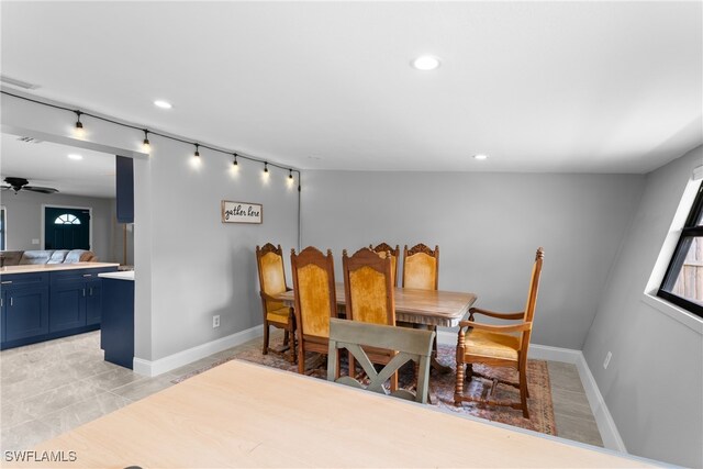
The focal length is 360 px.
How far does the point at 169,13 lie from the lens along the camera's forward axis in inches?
54.1

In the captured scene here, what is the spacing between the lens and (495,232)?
14.1ft

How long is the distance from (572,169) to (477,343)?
224cm

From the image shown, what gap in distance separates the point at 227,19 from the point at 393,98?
1.06 metres

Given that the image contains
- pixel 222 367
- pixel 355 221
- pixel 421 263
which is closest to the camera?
pixel 222 367

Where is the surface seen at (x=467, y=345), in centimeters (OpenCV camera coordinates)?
(92, 88, 287)

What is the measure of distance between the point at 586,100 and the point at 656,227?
1.78 metres

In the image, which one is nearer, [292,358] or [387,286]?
[387,286]

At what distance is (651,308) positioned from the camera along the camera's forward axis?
2.46 m

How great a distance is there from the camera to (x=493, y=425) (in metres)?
1.07

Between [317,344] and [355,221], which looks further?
[355,221]

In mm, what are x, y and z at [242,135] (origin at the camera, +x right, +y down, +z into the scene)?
(-1005, -909, 3309)

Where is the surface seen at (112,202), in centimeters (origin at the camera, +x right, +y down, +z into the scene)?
(-669, -89, 1007)

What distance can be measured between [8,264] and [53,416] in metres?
5.80

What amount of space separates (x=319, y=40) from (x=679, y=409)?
2.41 metres

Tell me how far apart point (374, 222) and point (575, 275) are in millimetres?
2436

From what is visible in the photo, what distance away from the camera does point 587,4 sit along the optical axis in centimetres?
118

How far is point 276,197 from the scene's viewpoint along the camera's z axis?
488 centimetres

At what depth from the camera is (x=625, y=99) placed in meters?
1.88

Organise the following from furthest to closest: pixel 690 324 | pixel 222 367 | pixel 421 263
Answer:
pixel 421 263
pixel 690 324
pixel 222 367

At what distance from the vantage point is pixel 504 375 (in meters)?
3.53

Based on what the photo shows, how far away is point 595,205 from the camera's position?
3900mm

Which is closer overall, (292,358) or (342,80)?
(342,80)
